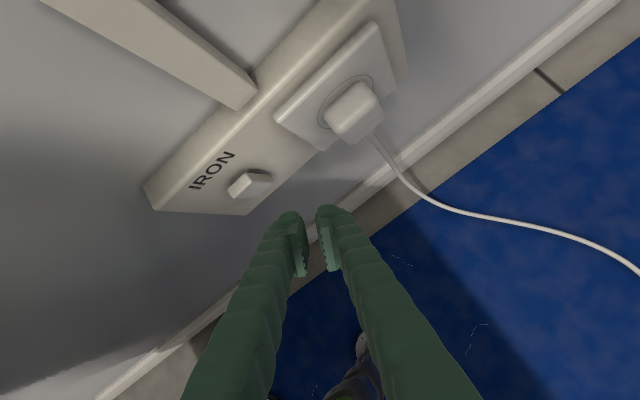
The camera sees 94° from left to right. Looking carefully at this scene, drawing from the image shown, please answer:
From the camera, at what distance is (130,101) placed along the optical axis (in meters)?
0.160

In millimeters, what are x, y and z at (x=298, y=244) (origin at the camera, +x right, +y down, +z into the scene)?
(-14, 29, 196)

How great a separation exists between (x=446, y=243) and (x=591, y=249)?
218 millimetres

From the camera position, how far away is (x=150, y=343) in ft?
2.086

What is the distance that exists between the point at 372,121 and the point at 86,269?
0.919 ft

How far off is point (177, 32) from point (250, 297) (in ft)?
0.386

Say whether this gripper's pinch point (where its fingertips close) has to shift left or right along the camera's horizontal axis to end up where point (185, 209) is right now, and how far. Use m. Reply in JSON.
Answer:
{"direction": "left", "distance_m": 0.099}

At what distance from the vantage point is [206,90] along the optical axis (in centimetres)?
16.0

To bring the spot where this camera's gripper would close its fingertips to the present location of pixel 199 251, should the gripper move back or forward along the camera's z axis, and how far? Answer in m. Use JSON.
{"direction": "forward", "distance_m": 0.149}

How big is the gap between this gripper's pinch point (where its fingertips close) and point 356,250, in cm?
8.2

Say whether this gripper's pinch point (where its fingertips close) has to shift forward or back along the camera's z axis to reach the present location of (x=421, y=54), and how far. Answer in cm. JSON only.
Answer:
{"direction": "forward", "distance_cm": 6.4}

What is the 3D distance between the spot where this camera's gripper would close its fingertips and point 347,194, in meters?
0.325

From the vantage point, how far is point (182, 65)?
0.141 m

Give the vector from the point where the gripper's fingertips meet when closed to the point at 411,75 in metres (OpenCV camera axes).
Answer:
(0.105, -0.161, 0.088)

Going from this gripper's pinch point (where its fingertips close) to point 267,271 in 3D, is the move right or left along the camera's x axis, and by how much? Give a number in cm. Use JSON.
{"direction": "left", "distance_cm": 2.0}

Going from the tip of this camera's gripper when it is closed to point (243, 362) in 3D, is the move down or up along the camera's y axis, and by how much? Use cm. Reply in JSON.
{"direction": "down", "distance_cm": 2.3}

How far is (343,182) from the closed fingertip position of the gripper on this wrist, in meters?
0.268

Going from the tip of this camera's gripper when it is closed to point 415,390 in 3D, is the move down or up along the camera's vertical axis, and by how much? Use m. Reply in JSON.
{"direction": "down", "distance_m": 0.018}

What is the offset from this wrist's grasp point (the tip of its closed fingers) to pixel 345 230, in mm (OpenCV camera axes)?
(22, -8, -46)

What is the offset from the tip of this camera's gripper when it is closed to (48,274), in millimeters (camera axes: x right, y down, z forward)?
(-215, 34, 10)
